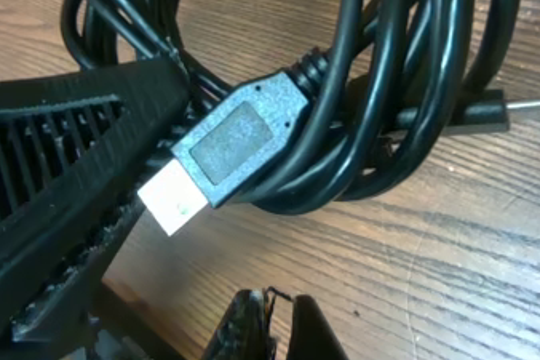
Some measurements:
So how far away from us is the small connector @ <229, 148> in this picture in metres?
=> About 0.116 meters from the camera.
Is the breadth of the small connector @ <229, 148> smaller than 0.03 meters?
=> yes
Estimate the physical length of the small connector @ <229, 148> from the picture. [metres]
=> 0.044 meters or so.
